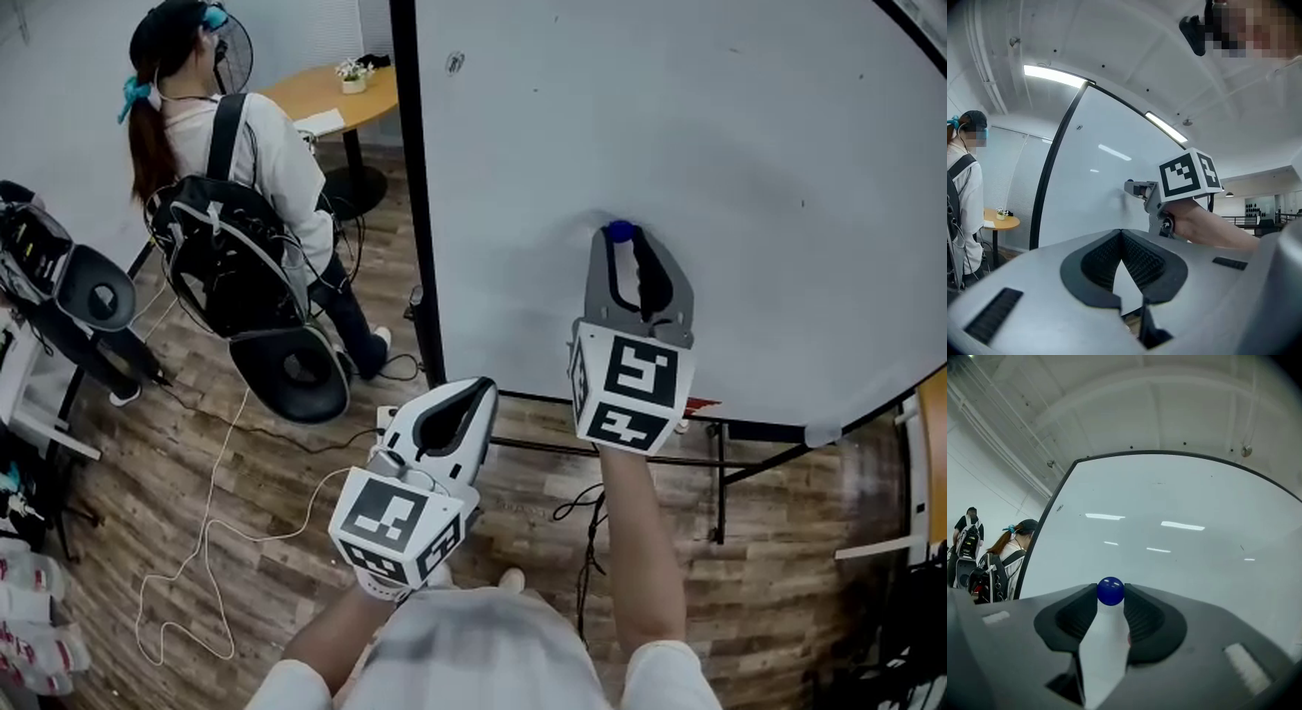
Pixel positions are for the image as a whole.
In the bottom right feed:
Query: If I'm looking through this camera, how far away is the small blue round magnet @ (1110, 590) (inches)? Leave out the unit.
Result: 4.0
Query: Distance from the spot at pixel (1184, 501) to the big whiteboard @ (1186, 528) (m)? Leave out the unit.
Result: 0.056
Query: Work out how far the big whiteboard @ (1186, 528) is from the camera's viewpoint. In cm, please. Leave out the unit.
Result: 15.4
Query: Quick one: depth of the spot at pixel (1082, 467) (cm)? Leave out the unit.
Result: 27.6
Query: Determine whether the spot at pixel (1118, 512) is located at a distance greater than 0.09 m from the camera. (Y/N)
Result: Y
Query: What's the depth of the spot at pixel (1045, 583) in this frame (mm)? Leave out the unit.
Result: 144
